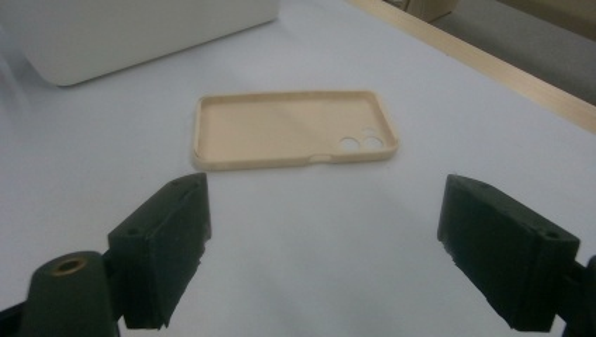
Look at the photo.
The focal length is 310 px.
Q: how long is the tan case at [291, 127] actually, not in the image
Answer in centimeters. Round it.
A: 17 centimeters
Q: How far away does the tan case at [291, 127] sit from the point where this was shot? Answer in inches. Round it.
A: 11 inches
